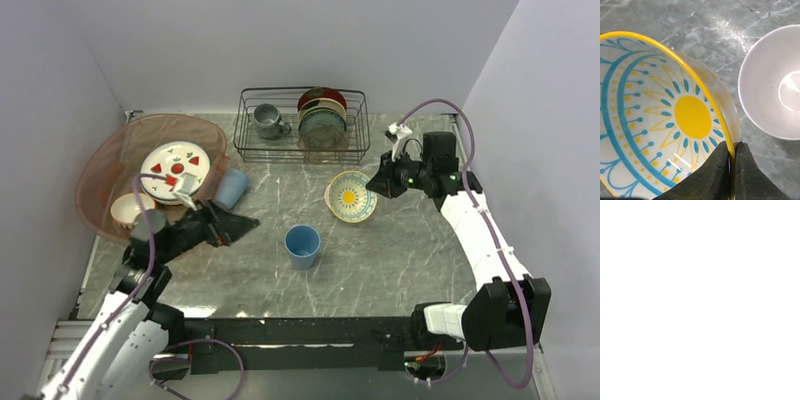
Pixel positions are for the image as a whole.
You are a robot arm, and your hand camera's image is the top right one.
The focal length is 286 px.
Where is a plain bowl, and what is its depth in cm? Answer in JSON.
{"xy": [797, 82], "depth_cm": 32.0}
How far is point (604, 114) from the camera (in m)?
0.19
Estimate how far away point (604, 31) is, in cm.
45.0
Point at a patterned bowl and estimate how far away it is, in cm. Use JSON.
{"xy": [654, 119], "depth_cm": 20.3}
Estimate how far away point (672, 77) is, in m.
0.18
